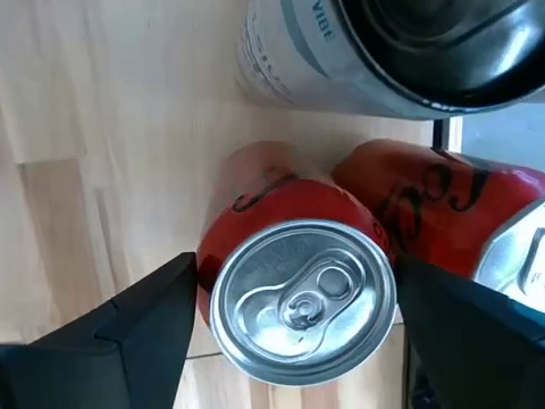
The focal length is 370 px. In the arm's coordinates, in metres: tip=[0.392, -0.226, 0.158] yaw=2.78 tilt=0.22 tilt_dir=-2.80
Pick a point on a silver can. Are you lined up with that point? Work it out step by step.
Silver can: pixel (410, 47)
Where the gripper would land: (306, 267)
Error right in the picture ≈ 0.006 m
Error up in the picture ≈ 0.055 m
Picture right, in the arm's axes = (cos(yaw), sin(yaw)) = (cos(2.78), sin(2.78)) = (-0.935, 0.354)
Picture up, in the arm's axes = (-sin(yaw), cos(yaw)) = (-0.354, -0.935)
Move = error right × picture right + error up × picture up = 0.006 × (-0.935, 0.354) + 0.055 × (-0.354, -0.935) = (-0.025, -0.049) m
Target = tip + move = (0.392, -0.226) + (-0.025, -0.049) = (0.367, -0.275) m
Distance to move = √((-0.025)² + (-0.049)²) = 0.055 m
Lined up (within 0.02 m)? 0.055 ≥ 0.02, so no
